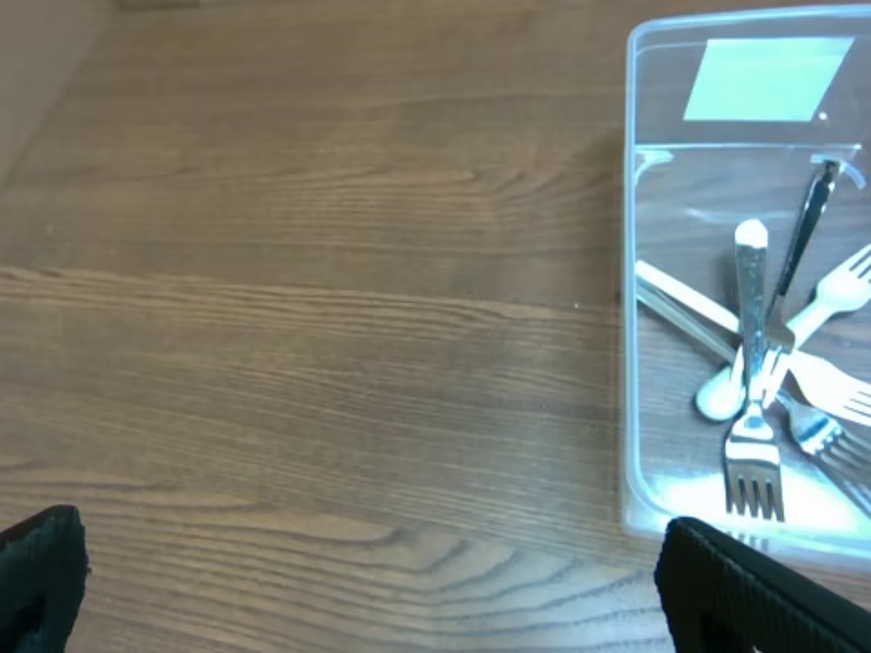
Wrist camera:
Centering the tool tip on the silver fork at (750, 447) calls for a sideways translation of 21.3cm to the right.
In the gripper's forward direction, the gap from the tips to the silver fork at (750, 447) measures 19.8cm.
